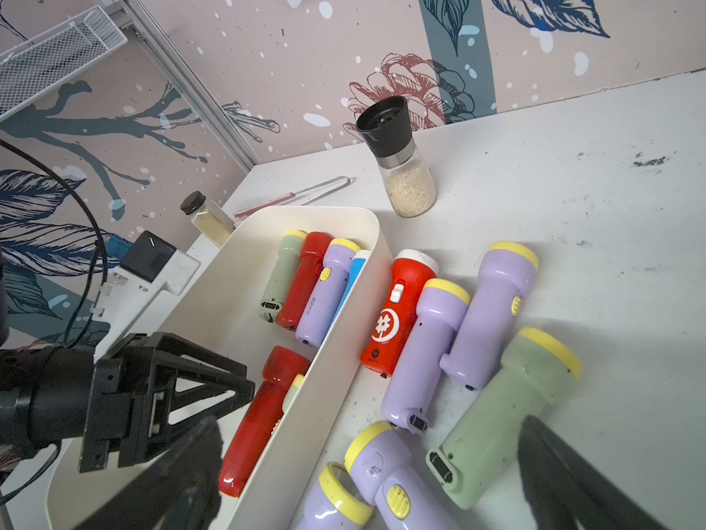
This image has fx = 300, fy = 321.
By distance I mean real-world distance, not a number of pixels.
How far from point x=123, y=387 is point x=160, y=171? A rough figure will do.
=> roughly 0.62 m
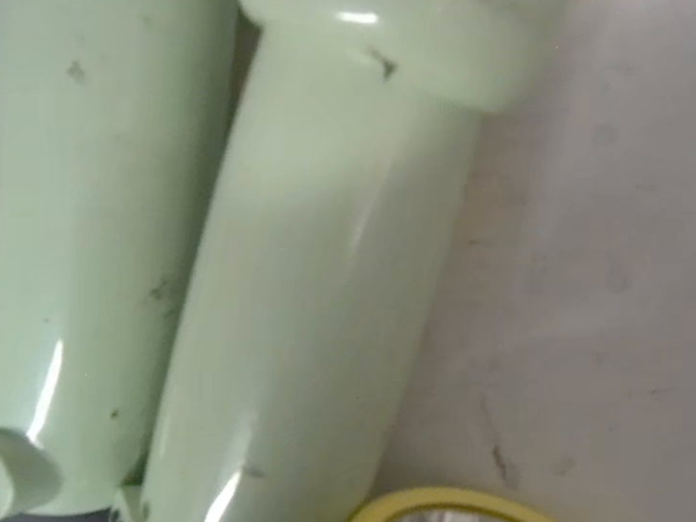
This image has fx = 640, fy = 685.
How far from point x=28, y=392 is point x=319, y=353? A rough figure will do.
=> roughly 0.05 m
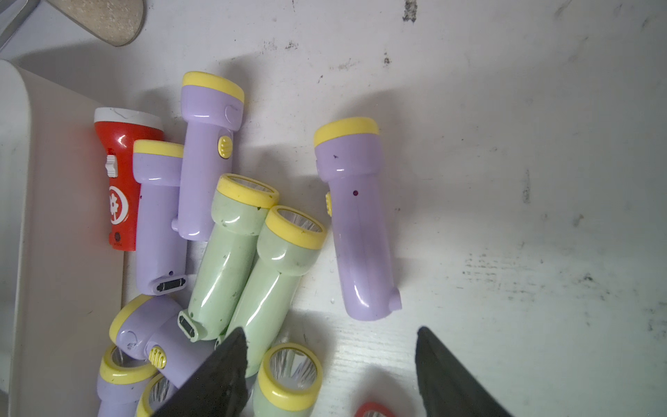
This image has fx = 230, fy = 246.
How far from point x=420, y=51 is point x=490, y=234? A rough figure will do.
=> roughly 0.13 m
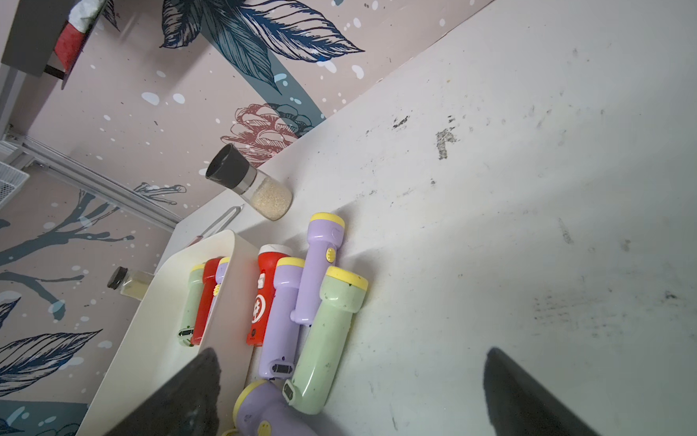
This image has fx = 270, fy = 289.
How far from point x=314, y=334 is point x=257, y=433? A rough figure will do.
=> roughly 0.09 m
